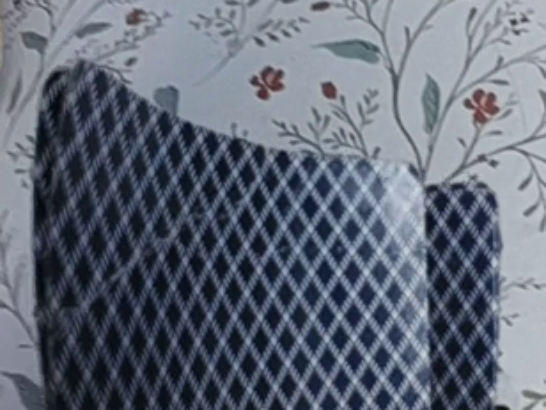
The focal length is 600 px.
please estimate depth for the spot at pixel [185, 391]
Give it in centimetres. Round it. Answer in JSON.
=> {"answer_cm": 7}
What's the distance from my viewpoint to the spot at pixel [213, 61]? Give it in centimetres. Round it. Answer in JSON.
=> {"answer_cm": 28}
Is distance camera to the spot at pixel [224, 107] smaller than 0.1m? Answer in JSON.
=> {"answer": false}
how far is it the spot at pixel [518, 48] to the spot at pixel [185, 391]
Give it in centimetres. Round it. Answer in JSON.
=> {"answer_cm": 23}
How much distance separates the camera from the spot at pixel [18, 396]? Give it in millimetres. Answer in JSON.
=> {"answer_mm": 243}
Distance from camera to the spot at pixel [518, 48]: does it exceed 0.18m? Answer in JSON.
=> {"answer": true}
